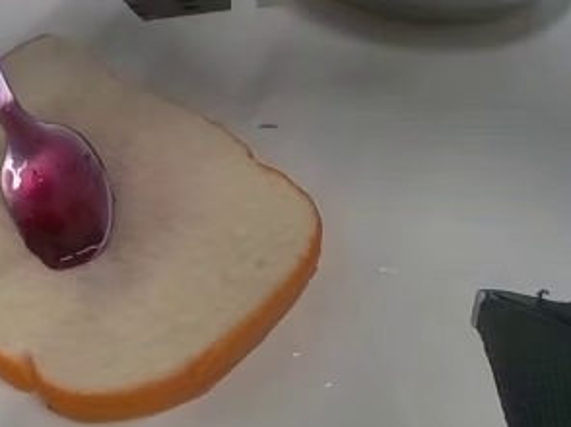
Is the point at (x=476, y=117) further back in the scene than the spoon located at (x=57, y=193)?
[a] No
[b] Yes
[b] Yes

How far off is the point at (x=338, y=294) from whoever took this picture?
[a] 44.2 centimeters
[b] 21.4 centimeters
[b] 21.4 centimeters

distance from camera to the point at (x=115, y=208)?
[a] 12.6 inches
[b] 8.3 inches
[b] 8.3 inches

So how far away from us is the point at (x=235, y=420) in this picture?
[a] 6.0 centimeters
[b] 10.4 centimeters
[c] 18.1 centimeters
[c] 18.1 centimeters

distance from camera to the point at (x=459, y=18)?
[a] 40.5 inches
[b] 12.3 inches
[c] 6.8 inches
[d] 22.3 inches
[b] 12.3 inches

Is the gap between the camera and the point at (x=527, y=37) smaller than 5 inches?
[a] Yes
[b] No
[b] No

